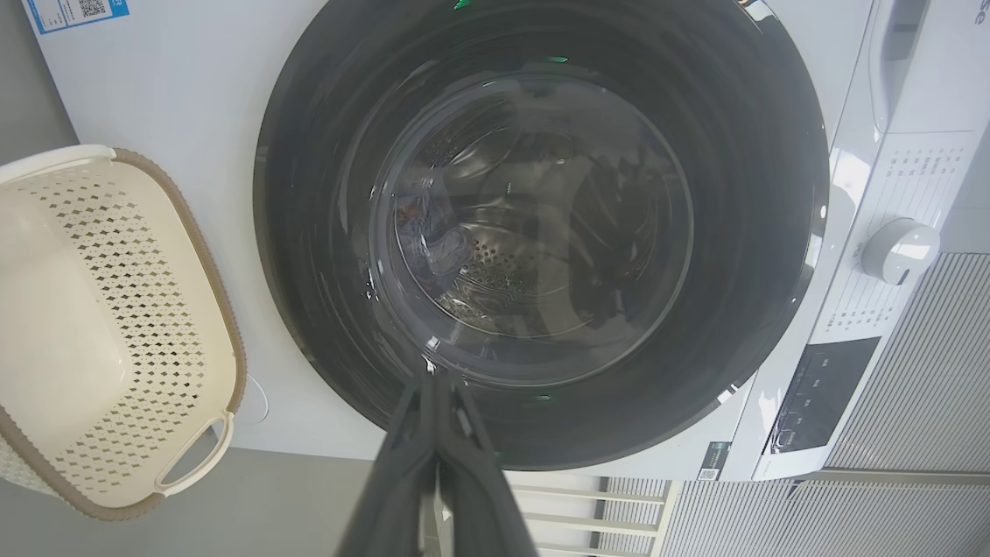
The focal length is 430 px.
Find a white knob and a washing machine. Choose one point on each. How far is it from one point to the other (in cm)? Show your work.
White knob: pixel (901, 250), depth: about 32.5 cm
Washing machine: pixel (586, 200), depth: about 38.1 cm
Difference across the image: about 24.5 cm
Depth difference = 38.1 - 32.5 = 5.6 cm
Distance = sqrt(difference across the image^2 + depth difference^2) = sqrt(24.5^2 + 5.6^2) = 25.1 cm
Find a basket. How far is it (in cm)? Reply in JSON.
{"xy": [65, 344], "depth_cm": 42.1}
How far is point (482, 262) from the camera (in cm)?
42.0
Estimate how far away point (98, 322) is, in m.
0.452
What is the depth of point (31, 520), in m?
0.374
